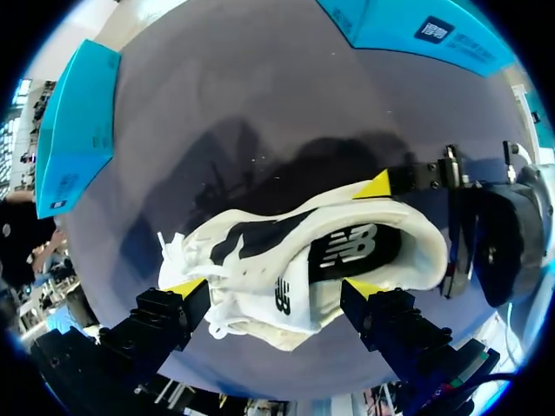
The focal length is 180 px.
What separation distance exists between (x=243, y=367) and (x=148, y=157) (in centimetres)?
40.5

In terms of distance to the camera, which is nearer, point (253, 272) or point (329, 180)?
point (253, 272)

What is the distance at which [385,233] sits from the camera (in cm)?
14.8

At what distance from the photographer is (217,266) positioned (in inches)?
4.83

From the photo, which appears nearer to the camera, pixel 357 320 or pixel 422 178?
pixel 357 320

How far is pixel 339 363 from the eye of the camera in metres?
0.223

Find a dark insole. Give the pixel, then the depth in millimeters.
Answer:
(348, 251), 156 millimeters

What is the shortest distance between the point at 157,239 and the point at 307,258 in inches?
9.09

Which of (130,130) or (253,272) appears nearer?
(253,272)

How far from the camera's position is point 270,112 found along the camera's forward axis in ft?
0.598

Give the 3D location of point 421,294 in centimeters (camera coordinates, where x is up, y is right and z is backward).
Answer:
(-12.7, 21.4, -18.7)

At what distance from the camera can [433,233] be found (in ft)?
0.255

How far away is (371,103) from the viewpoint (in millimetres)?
165

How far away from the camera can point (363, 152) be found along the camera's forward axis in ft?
0.579

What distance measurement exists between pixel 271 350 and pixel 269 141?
1.004 feet

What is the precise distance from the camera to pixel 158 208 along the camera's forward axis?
219 mm

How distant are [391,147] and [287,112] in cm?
12.2

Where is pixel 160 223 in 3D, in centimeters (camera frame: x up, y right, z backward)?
(-2.1, -16.5, -22.2)
